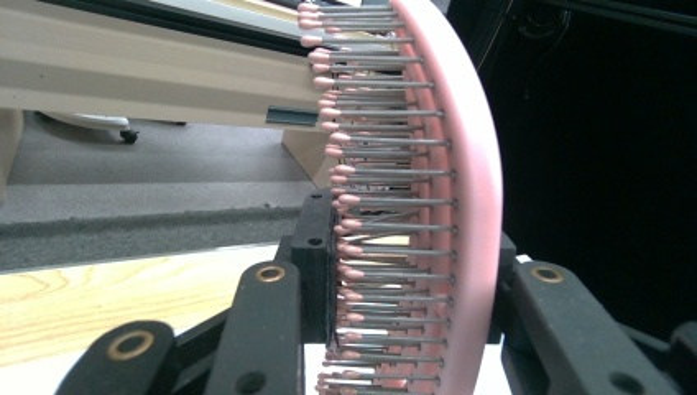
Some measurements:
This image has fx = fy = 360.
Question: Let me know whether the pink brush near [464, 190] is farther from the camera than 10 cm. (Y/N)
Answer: N.

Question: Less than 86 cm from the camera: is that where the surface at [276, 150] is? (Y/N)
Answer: N.

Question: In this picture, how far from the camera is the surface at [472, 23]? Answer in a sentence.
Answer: The surface at [472, 23] appears at a camera distance of 122.4 cm.

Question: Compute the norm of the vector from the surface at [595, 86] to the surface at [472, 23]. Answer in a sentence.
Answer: Between the surface at [595, 86] and the surface at [472, 23], the distance is 44.3 cm.

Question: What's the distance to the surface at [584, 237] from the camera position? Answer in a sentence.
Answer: The depth of the surface at [584, 237] is 108.5 cm.

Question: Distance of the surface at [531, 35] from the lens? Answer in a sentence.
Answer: The surface at [531, 35] is at a depth of 118.8 cm.

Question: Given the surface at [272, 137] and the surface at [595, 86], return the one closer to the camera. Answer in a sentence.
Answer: Comparing the surface at [272, 137] and the surface at [595, 86], the smaller distance from the camera belongs to the surface at [595, 86].

